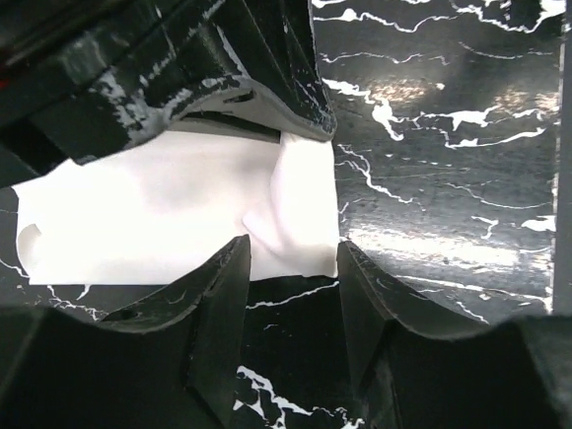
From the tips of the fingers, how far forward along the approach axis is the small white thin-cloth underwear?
3.4 cm.
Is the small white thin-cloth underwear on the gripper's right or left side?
Left.
